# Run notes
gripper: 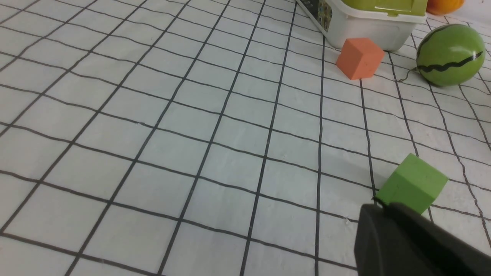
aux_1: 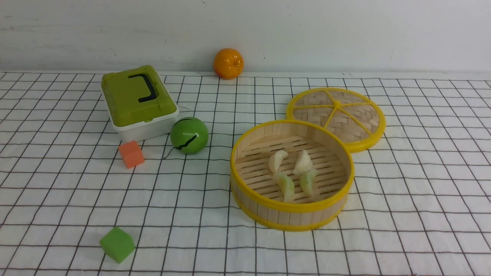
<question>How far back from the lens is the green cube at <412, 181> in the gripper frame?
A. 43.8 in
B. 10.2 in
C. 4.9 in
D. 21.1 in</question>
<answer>B</answer>
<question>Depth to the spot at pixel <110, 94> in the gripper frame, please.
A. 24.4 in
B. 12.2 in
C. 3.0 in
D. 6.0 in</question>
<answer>B</answer>
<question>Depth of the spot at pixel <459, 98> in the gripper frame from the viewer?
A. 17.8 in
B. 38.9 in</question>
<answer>A</answer>
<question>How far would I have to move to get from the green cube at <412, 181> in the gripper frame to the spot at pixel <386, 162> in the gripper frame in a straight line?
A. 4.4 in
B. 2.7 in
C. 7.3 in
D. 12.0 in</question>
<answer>B</answer>
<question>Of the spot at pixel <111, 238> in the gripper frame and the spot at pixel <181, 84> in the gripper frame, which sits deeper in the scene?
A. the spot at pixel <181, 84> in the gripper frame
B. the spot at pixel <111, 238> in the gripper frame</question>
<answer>A</answer>
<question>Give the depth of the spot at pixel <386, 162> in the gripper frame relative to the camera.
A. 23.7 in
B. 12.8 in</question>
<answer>B</answer>
